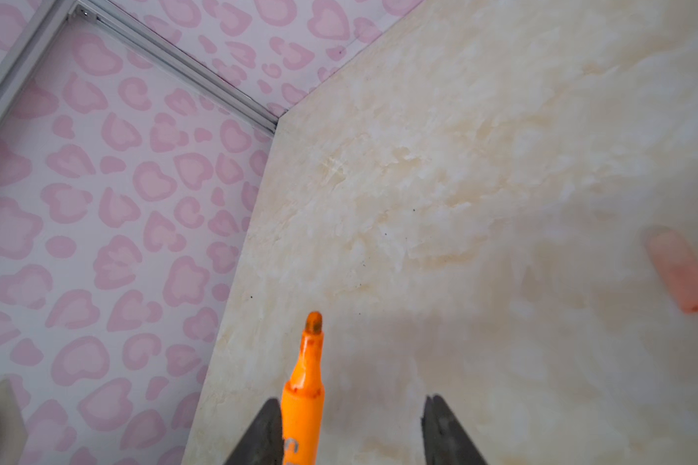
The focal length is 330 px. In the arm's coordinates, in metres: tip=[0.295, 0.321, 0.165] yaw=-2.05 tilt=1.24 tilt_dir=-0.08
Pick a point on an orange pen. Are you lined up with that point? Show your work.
Orange pen: at (302, 397)
Where the gripper would land, going straight down: (559, 437)
Error right in the picture ≈ -0.024 m
Error up in the picture ≈ 0.007 m
Picture right, in the arm's axes = (cos(yaw), sin(yaw)) = (cos(-2.05), sin(-2.05)) = (-0.461, -0.887)
Picture up, in the arm's axes = (-sin(yaw), cos(yaw)) = (0.887, -0.461)
Move = error right * picture right + error up * picture up = -0.024 * (-0.461, -0.887) + 0.007 * (0.887, -0.461) = (0.017, 0.018) m
Target = tip + move = (0.295, 0.321) + (0.017, 0.018) = (0.312, 0.339) m
Distance to move = sqrt(0.017^2 + 0.018^2) = 0.025 m
Lined up (within 0.02 m)? 0.025 >= 0.02, so no
